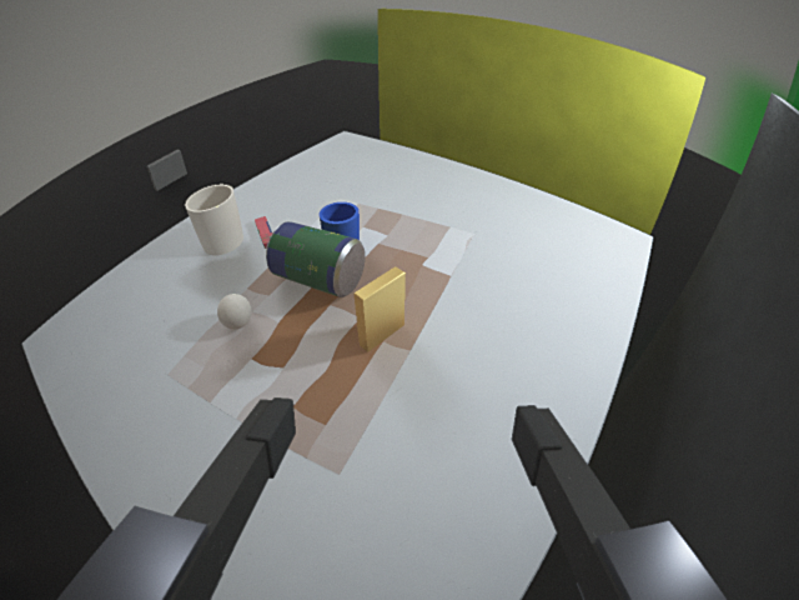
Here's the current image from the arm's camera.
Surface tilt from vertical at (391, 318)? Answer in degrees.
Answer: 0
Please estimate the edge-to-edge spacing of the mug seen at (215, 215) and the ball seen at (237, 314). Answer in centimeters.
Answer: 13.2
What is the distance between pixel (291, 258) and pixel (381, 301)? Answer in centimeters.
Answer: 13.8
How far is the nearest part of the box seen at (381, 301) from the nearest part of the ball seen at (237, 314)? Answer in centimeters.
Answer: 13.6
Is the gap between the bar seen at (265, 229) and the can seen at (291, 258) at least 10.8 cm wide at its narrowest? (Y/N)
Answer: N.
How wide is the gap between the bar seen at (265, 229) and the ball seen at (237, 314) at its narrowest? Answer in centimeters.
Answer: 12.8
